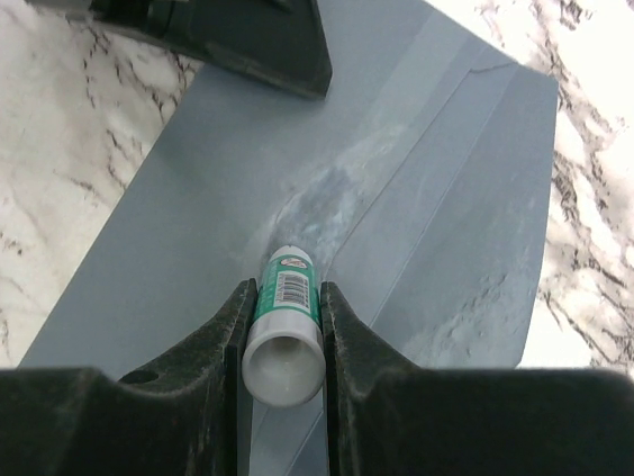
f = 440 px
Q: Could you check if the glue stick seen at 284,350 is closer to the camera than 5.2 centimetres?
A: no
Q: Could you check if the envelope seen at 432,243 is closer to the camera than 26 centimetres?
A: yes
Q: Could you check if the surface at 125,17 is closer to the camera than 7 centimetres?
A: no
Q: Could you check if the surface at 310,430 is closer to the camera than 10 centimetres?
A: no
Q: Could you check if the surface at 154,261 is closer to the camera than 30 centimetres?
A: yes
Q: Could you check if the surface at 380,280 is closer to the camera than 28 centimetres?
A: yes
